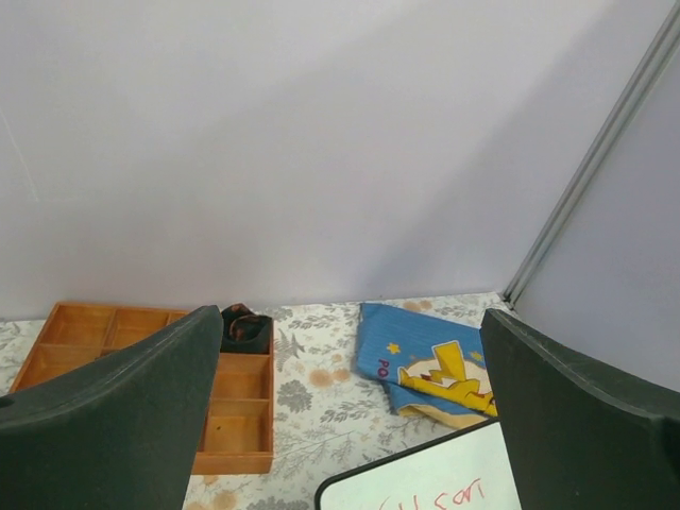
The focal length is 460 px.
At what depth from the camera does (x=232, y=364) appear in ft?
2.425

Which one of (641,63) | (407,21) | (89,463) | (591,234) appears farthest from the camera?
(591,234)

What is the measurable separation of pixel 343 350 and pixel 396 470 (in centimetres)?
36.9

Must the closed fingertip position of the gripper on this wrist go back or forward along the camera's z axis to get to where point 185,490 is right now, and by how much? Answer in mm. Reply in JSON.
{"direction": "back", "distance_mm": 29}

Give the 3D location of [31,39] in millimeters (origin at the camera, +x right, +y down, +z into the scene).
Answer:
(-342, -239, 520)

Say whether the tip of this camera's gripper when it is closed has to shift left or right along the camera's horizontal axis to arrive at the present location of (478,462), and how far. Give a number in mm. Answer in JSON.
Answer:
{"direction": "right", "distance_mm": 164}

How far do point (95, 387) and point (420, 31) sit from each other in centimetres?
67.5

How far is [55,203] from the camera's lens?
0.644 meters

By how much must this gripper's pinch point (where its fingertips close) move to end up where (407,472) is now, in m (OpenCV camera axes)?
(0.070, 0.219, 0.346)

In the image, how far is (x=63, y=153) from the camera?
606mm

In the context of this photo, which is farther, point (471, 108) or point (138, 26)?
point (471, 108)

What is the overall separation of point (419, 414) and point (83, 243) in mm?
600

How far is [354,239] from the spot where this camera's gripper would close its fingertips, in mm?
711

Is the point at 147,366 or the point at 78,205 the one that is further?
the point at 78,205

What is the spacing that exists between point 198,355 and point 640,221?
92.4cm

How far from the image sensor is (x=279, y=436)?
0.689 m

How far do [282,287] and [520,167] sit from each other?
1.688 ft

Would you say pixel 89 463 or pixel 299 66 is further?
pixel 299 66

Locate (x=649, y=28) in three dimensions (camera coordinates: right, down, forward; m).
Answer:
(0.529, -0.388, 0.753)

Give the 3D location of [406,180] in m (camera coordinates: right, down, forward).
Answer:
(0.118, -0.133, 0.807)

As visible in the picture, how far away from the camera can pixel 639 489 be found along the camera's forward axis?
0.065 m

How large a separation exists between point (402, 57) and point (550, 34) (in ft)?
0.839

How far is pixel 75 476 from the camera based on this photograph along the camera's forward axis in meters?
0.073

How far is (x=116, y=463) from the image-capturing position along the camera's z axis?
0.085 m

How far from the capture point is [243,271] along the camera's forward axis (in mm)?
824

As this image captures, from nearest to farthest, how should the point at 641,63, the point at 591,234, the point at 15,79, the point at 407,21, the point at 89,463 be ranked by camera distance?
the point at 89,463 → the point at 15,79 → the point at 407,21 → the point at 641,63 → the point at 591,234

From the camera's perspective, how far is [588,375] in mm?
87
